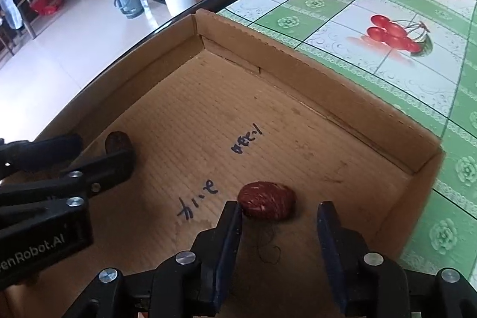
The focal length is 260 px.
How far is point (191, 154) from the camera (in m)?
0.16
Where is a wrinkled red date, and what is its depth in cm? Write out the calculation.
Location: (260, 199)
Edges: (237, 199), (295, 202)
Apparent size = √((295 - 237)² + (202 - 199)²) = 58 px
True size ≈ 2.8 cm
Depth = focal length · true size / apparent size = 260 · 2.8 / 58 = 12.6 cm
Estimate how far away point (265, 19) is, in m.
0.24
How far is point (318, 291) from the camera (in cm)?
11.3
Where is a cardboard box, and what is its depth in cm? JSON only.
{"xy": [210, 81], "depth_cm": 19.0}
